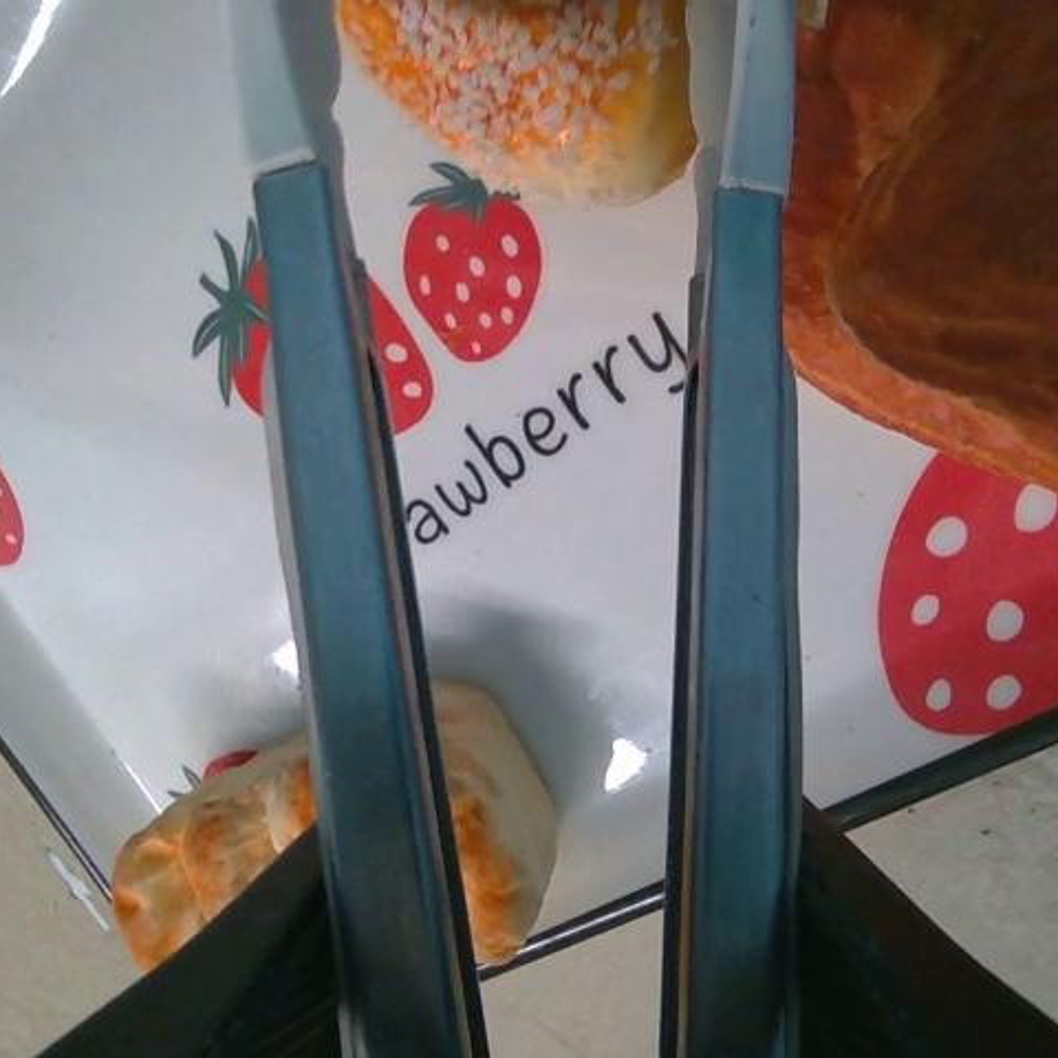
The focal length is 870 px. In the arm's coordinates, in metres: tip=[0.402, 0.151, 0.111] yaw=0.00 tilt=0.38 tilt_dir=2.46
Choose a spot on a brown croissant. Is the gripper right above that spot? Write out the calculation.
Brown croissant: pixel (1019, 221)
Going straight down, the gripper lands at: (568, 818)
Error right in the image: about 0.047 m
Error up in the image: about 0.065 m
Image right, in the arm's axes = (cos(yaw), sin(yaw)) = (cos(0.00), sin(0.00)) = (1.000, 0.000)
Image up, in the arm's axes = (-sin(yaw), cos(yaw)) = (0.000, 1.000)
Move = error right * image right + error up * image up = 0.047 * (1.000, 0.000) + 0.065 * (0.000, 1.000) = (0.047, 0.065) m
New position = tip + move = (0.402, 0.151) + (0.047, 0.065) = (0.449, 0.216) m
Length of the move = sqrt(0.047^2 + 0.065^2) = 0.080 m
Lined up (within 0.02 m)? 0.080 >= 0.02, so no
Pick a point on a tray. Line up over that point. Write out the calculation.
Tray: pixel (578, 640)
Going straight down, the gripper lands at: (568, 818)
Error right in the image: about -0.029 m
Error up in the image: about -0.020 m (measured parallel to the ground, though from here the point appears above the landing spot)
Image right, in the arm's axes = (cos(yaw), sin(yaw)) = (cos(0.00), sin(0.00)) = (1.000, 0.000)
Image up, in the arm's axes = (-sin(yaw), cos(yaw)) = (0.000, 1.000)
Move = error right * image right + error up * image up = -0.029 * (1.000, 0.000) + (-0.020) * (0.000, 1.000) = (-0.029, -0.020) m
New position = tip + move = (0.402, 0.151) + (-0.029, -0.020) = (0.373, 0.131) m
Length of the move = sqrt((-0.029)^2 + (-0.020)^2) = 0.035 m
Lined up before moving (within 0.02 m)? 0.035 >= 0.02, so no
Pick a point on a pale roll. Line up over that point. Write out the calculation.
Pale roll: pixel (479, 847)
Going straight down, the gripper lands at: (568, 818)
Error right in the image: about -0.039 m
Error up in the image: about -0.053 m
Image right, in the arm's axes = (cos(yaw), sin(yaw)) = (cos(0.00), sin(0.00)) = (1.000, 0.000)
Image up, in the arm's axes = (-sin(yaw), cos(yaw)) = (0.000, 1.000)
Move = error right * image right + error up * image up = -0.039 * (1.000, 0.000) + (-0.053) * (0.000, 1.000) = (-0.039, -0.053) m
New position = tip + move = (0.402, 0.151) + (-0.039, -0.053) = (0.363, 0.098) m
Length of the move = sqrt((-0.039)^2 + (-0.053)^2) = 0.066 m
Lined up before moving (within 0.02 m)? 0.066 >= 0.02, so no
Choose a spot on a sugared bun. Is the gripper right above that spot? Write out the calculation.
Sugared bun: pixel (523, 76)
Going straight down, the gripper lands at: (568, 818)
Error right in the image: about -0.020 m
Error up in the image: about 0.088 m
Image right, in the arm's axes = (cos(yaw), sin(yaw)) = (cos(0.00), sin(0.00)) = (1.000, 0.000)
Image up, in the arm's axes = (-sin(yaw), cos(yaw)) = (0.000, 1.000)
Move = error right * image right + error up * image up = -0.020 * (1.000, 0.000) + 0.088 * (0.000, 1.000) = (-0.020, 0.088) m
New position = tip + move = (0.402, 0.151) + (-0.020, 0.088) = (0.382, 0.239) m
Length of the move = sqrt((-0.020)^2 + 0.088^2) = 0.090 m
Lined up (within 0.02 m)? 0.090 >= 0.02, so no
